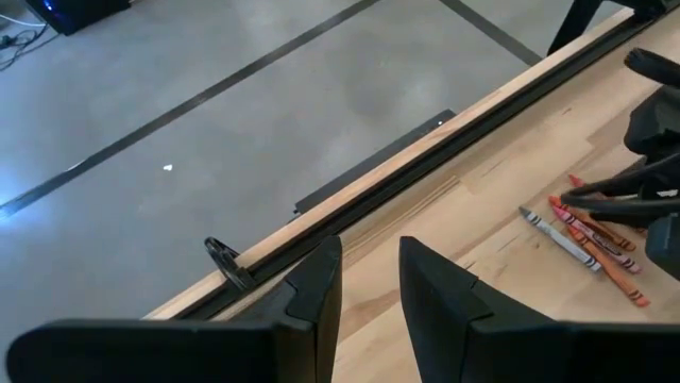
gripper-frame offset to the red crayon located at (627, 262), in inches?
The TCP reaches the red crayon located at (627, 262) after a tool-frame translation of 10.4 in right, 4.7 in down and 7.5 in forward.
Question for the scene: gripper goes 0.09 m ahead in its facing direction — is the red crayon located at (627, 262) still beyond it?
Yep
